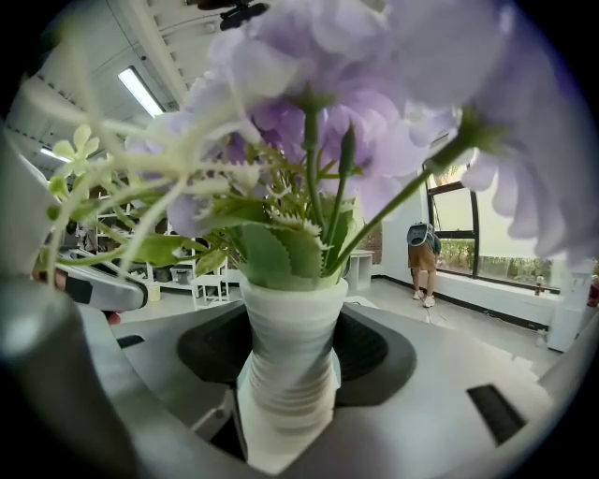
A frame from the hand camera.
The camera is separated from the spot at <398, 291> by 2.21 m.
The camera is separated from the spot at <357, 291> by 2.41 m.
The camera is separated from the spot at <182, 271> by 1.92 m.
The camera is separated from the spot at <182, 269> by 1.91 m.
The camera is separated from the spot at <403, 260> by 2.50 m.
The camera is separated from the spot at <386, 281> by 2.80 m.
